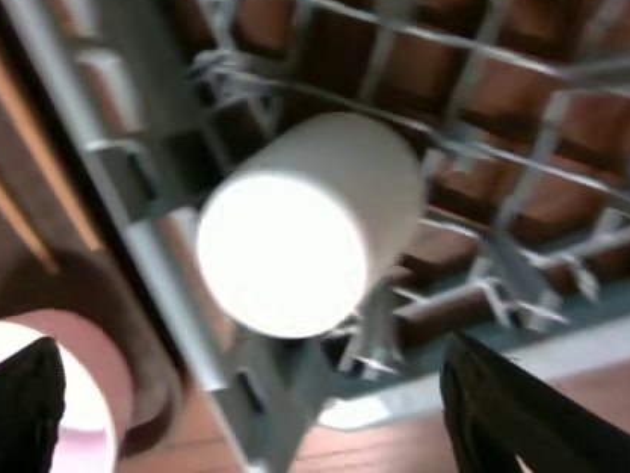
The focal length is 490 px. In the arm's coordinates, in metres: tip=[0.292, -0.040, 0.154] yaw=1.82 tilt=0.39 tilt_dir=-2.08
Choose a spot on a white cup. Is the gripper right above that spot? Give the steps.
White cup: pixel (310, 218)
Spot straight below the gripper: (298, 283)
Gap right in the picture ≈ 0.003 m
Gap up in the picture ≈ 0.021 m
Picture right, in the arm's axes = (cos(yaw), sin(yaw)) = (cos(1.82), sin(1.82)) = (-0.247, 0.969)
Picture up, in the arm's axes = (-sin(yaw), cos(yaw)) = (-0.969, -0.247)
Move = gap right × picture right + gap up × picture up = 0.003 × (-0.247, 0.969) + 0.021 × (-0.969, -0.247) = (-0.021, -0.002) m
Target = tip + move = (0.292, -0.040) + (-0.021, -0.002) = (0.271, -0.042) m
Distance to move = √((-0.021)² + (-0.002)²) = 0.021 m
Lined up (within 0.02 m)? 0.021 ≥ 0.02, so no
